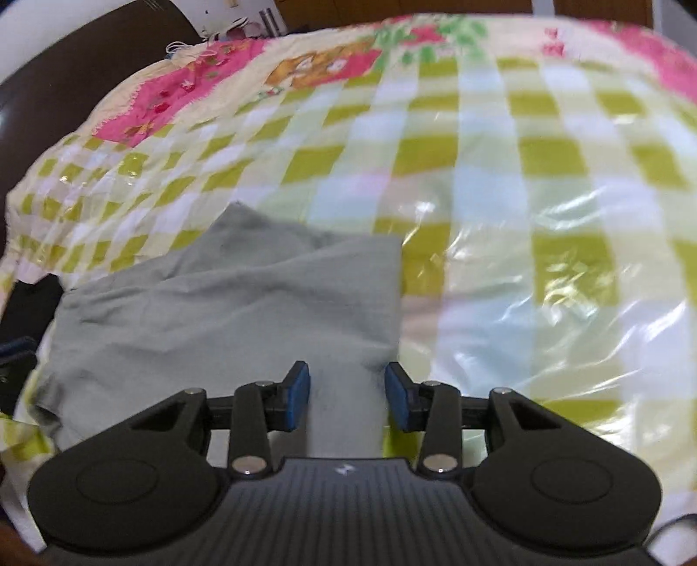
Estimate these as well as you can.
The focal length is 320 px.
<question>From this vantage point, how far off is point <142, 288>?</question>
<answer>Approximately 22.6 cm</answer>
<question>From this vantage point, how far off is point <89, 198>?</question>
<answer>Approximately 46.9 cm</answer>
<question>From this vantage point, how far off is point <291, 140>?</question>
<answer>Approximately 35.4 cm</answer>
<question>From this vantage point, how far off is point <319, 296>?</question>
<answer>Approximately 16.6 cm</answer>
